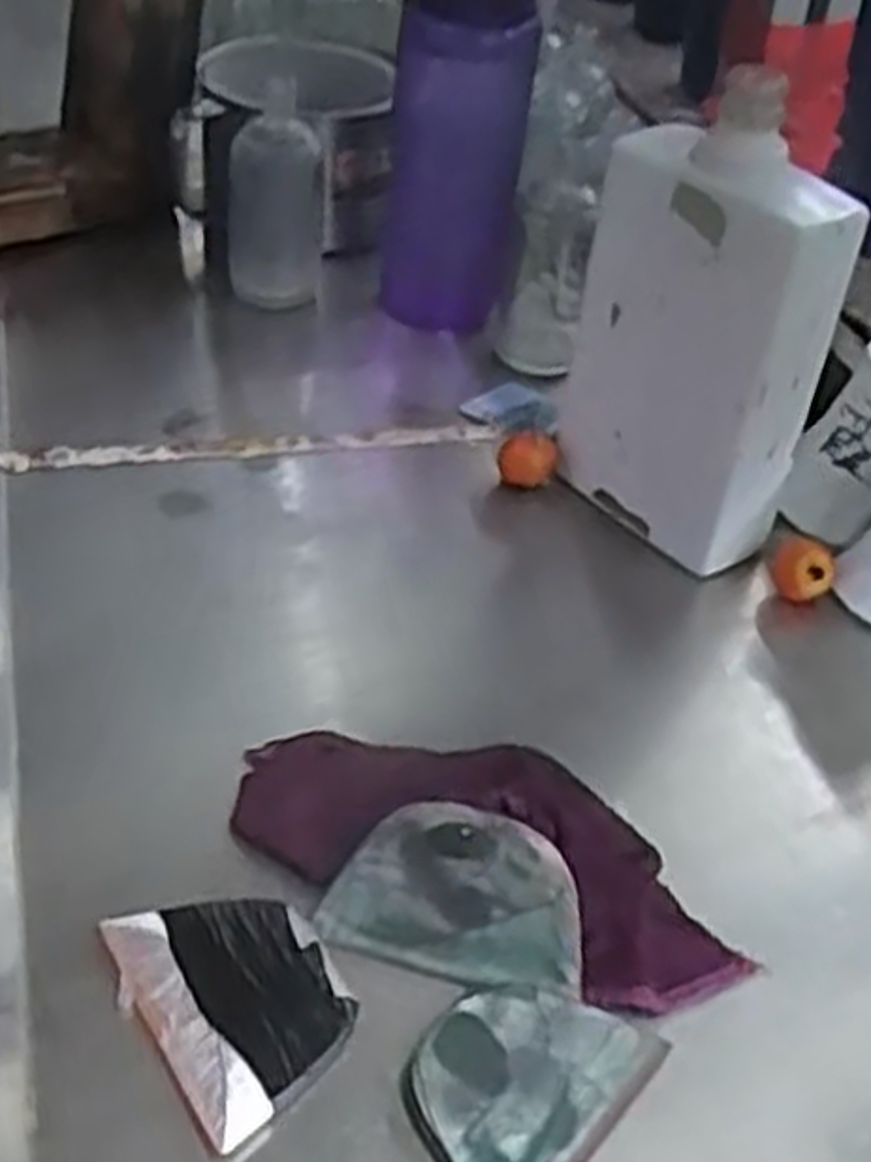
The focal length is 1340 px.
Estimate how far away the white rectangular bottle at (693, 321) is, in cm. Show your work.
Edges: (775, 71), (634, 531)
Actual size ≈ 21.3 cm
Size in pixels = sqrt((775 - 634)^2 + (531 - 71)^2) = 481 px
Distance from the camera = focal length * actual size / size in pixels = 1340 * 21.3 / 481 = 59.3 cm
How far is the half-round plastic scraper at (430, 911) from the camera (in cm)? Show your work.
Edges: (319, 902), (581, 979)
Actual size ≈ 9.0 cm
Size in pixels = sqrt((581 - 319)^2 + (979 - 902)^2) = 273 px
Distance from the camera = focal length * actual size / size in pixels = 1340 * 9.0 / 273 = 44.2 cm
